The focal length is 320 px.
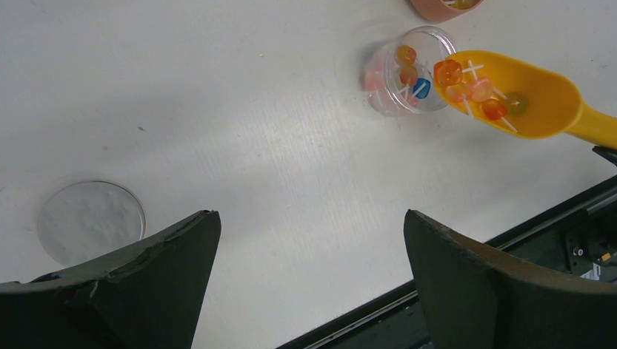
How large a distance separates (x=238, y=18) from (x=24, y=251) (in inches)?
11.47

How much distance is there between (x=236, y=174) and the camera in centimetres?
33.1

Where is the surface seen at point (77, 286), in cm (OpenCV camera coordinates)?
(-4.6, 2.2, 6.4)

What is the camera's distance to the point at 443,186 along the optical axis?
399 millimetres

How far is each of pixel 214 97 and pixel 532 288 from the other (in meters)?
0.306

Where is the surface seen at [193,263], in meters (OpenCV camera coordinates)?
(-0.043, 0.033, 0.120)

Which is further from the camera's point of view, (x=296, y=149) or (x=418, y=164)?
(x=418, y=164)

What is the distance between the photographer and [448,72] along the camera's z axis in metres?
0.292

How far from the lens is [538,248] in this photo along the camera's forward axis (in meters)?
0.453

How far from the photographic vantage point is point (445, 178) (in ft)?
1.308

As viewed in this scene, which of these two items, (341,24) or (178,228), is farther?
(341,24)

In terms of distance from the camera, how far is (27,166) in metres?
0.282

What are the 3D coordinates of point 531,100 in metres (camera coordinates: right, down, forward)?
(0.193, -0.064, 0.273)

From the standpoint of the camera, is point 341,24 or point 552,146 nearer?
point 341,24

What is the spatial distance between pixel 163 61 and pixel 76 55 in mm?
70

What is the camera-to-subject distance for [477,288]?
0.265 ft

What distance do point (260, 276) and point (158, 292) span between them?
26.7 centimetres

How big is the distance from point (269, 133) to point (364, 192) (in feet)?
0.420

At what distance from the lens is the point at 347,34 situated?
347 mm

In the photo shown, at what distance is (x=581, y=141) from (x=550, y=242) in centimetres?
15.3

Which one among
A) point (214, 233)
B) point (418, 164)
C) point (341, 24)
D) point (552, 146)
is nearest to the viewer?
point (214, 233)

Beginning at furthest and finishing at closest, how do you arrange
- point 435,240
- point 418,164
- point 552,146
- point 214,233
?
1. point 552,146
2. point 418,164
3. point 214,233
4. point 435,240

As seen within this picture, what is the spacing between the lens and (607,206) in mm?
475
